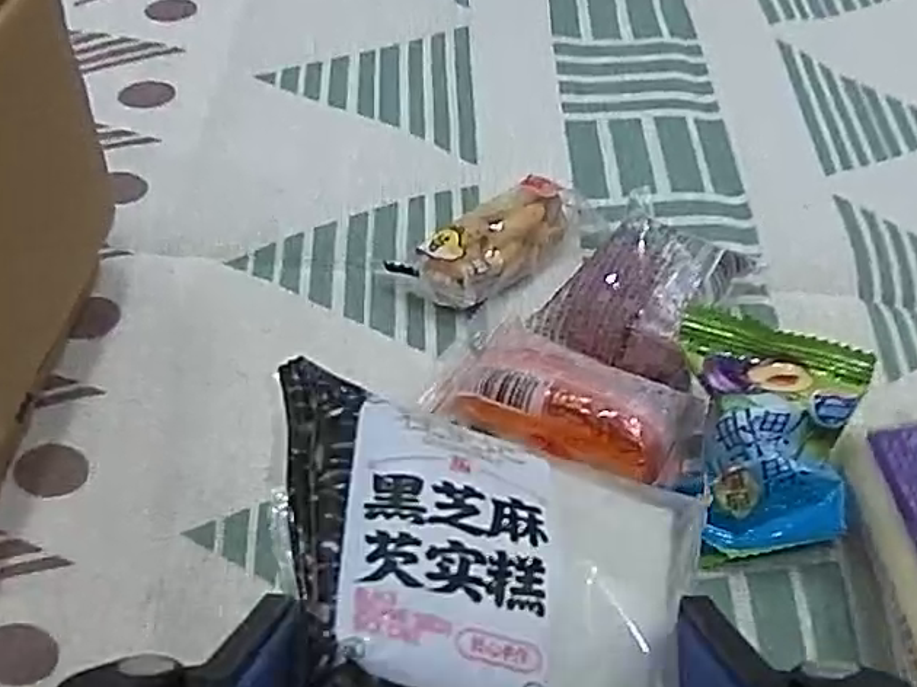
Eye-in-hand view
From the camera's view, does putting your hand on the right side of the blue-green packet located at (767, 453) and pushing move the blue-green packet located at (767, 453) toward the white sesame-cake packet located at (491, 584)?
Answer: yes
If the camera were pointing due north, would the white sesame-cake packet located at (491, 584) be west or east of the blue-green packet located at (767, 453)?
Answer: west
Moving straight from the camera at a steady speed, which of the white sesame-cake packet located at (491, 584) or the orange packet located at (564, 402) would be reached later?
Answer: the orange packet
